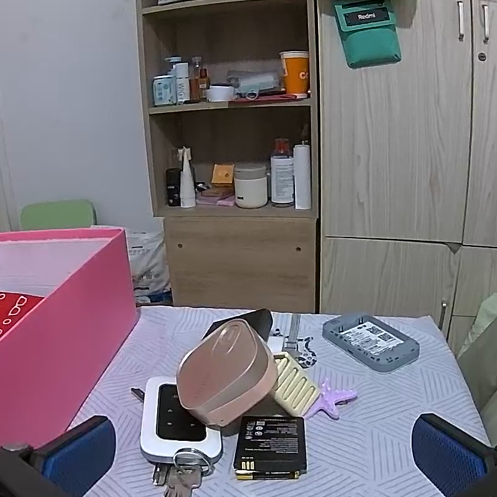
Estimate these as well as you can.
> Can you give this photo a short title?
Small items on a cloth-covered table
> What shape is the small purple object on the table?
It is shaped like a starfish.
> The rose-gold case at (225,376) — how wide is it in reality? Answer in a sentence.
The rose-gold case at (225,376) is roughly 74 mm across.
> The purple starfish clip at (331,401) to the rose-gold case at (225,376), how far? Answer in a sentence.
The rose-gold case at (225,376) lies at a distance from the purple starfish clip at (331,401) of about 87 mm.
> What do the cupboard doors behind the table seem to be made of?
Wood or wood-look board
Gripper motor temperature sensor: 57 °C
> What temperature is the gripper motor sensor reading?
The gripper motor sensor reads 57 °C.
